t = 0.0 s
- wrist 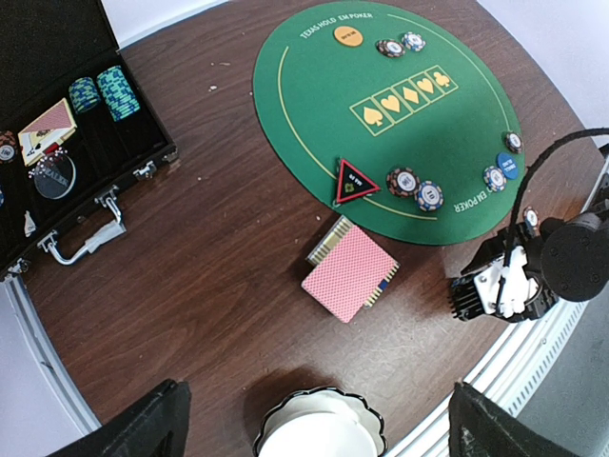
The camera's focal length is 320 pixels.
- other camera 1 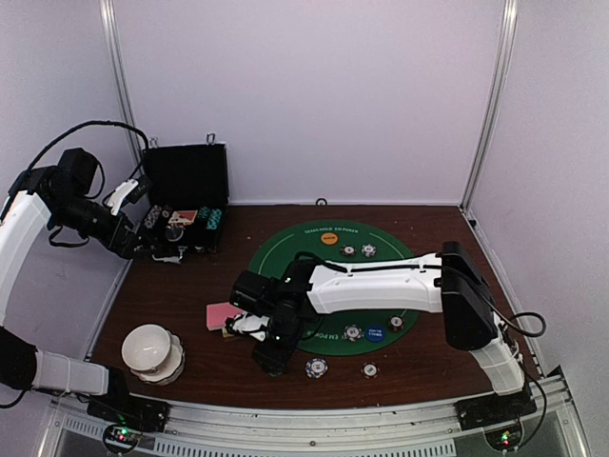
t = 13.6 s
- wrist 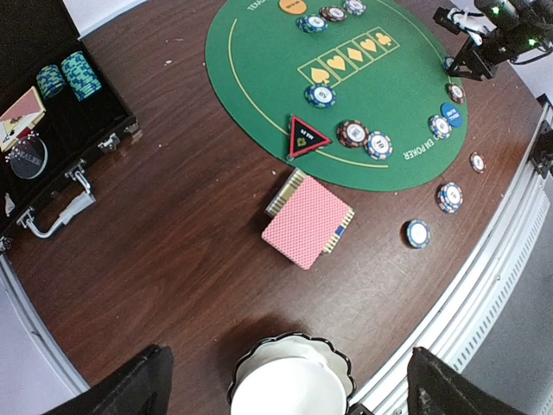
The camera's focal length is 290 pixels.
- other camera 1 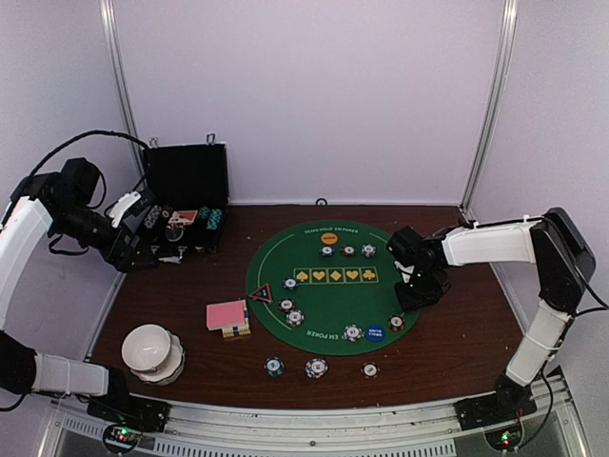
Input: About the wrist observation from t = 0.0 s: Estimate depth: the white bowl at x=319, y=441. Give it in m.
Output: 0.255 meters
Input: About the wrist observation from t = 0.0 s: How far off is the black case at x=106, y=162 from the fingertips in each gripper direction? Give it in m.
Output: 0.262 meters to the left, 0.035 meters up, 0.280 meters forward
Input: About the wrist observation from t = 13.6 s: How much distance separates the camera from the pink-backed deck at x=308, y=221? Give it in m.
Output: 0.322 meters
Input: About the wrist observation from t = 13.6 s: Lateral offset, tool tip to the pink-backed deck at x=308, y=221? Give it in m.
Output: 0.024 meters to the right
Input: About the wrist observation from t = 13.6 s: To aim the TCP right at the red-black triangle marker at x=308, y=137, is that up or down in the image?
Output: Up
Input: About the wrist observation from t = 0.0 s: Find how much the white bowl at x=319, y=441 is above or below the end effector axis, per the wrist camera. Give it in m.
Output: 0.189 meters down
